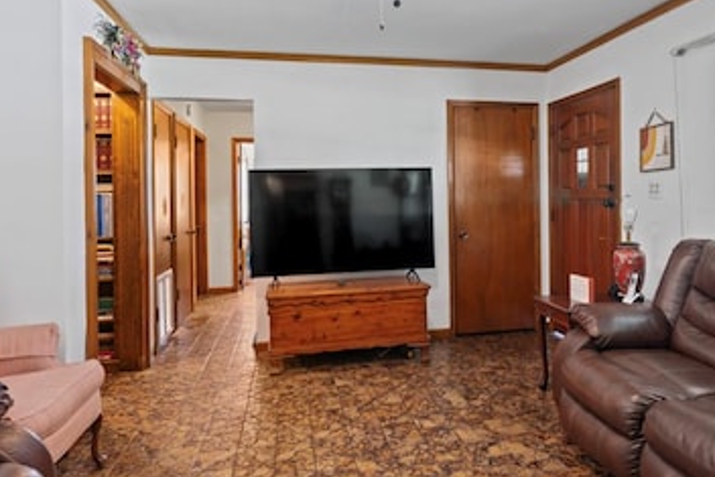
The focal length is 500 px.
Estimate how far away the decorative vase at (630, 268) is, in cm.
306.6
